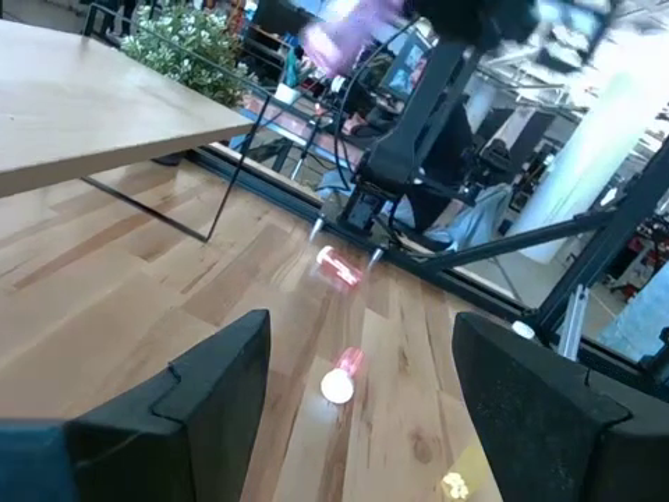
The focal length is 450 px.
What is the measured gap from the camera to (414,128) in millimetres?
682

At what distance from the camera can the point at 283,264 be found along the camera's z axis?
55.6 centimetres

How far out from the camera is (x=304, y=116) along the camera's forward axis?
175.3 centimetres

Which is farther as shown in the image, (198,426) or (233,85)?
(233,85)

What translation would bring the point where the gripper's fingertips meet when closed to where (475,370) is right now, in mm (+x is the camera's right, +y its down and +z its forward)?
(21, 5, -16)

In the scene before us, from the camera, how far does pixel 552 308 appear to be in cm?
74.2

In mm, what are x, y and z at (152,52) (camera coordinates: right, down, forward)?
(-223, -244, 550)

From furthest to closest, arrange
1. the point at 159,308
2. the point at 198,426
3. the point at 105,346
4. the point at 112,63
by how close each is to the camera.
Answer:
the point at 112,63, the point at 159,308, the point at 105,346, the point at 198,426

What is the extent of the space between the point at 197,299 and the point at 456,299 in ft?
1.515

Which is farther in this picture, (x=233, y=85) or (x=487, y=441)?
(x=233, y=85)

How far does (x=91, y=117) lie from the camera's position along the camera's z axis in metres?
0.251

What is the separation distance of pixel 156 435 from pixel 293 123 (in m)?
1.710

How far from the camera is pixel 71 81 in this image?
292mm

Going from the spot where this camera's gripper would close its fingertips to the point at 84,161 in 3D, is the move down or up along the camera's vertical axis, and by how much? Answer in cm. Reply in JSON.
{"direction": "up", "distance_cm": 6.1}

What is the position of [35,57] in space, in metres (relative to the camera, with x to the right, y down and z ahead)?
(-0.202, -0.130, 0.301)

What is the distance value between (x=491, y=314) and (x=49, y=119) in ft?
2.261

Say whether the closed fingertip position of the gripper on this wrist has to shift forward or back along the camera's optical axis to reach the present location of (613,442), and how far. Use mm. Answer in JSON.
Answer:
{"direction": "back", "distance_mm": 53}

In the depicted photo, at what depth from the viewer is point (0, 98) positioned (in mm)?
215

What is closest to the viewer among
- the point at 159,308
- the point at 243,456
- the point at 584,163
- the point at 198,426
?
the point at 198,426

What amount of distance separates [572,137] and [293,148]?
3.046 m

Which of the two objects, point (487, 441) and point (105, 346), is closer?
point (487, 441)

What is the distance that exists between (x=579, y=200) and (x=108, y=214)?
13.724 feet

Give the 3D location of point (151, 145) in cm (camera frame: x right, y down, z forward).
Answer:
(-10.7, -6.1, 26.2)

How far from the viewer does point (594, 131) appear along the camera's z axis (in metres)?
3.735

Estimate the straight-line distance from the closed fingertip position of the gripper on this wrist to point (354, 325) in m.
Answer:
0.396

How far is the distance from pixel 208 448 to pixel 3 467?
1.34 inches

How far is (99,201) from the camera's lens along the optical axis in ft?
1.571
